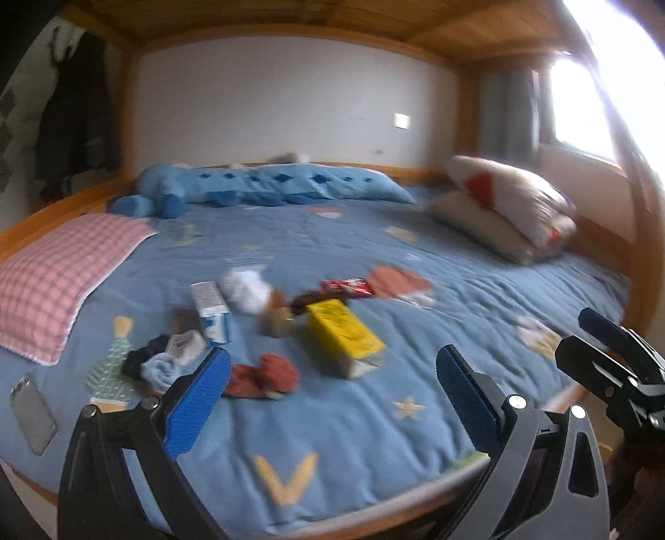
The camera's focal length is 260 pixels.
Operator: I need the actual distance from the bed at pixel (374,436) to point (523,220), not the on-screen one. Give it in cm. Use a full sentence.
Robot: The real-world distance between the bed at pixel (374,436) and point (523,220) is approximately 79.0 centimeters.
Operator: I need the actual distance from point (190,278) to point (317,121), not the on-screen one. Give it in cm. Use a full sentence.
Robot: The real-world distance between point (190,278) and point (317,121) is approximately 109.7 centimeters.
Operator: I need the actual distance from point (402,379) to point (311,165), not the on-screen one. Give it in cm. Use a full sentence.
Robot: The real-world distance between point (402,379) and point (311,165) is approximately 107.7 centimeters.
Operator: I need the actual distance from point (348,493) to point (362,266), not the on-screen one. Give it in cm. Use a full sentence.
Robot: The real-world distance between point (348,493) and point (362,266) is approximately 47.7 centimeters.
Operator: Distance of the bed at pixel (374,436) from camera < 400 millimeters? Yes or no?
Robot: yes
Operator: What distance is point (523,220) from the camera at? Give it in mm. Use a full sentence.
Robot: The distance between the lens and point (523,220) is 649 millimeters.
